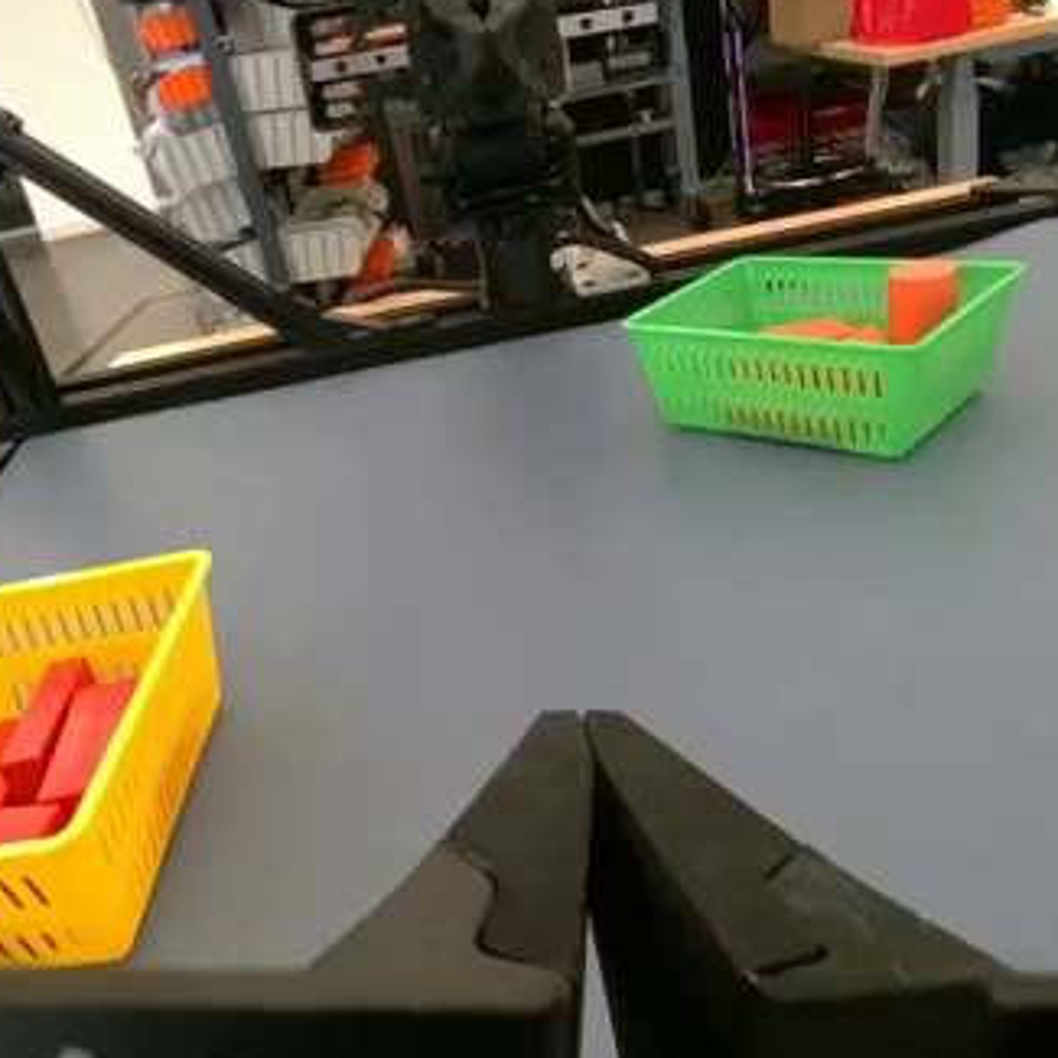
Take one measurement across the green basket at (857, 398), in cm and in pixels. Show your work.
Actual size: about 15.8 cm
Edges: (639, 353), (993, 360)
Apparent size = sqrt((993 - 639)^2 + (360 - 353)^2) = 354 px
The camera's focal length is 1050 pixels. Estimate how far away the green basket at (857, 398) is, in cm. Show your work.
Distance from the camera = focal length * actual size / apparent size = 1050 * 15.8 / 354 = 46.9 cm
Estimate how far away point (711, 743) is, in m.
0.314
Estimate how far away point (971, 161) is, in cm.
250.2
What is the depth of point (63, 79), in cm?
375.0
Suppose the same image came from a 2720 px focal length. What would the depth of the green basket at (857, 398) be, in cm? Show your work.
Distance from the camera = focal length * actual size / apparent size = 2720 * 15.8 / 354 = 121.4 cm
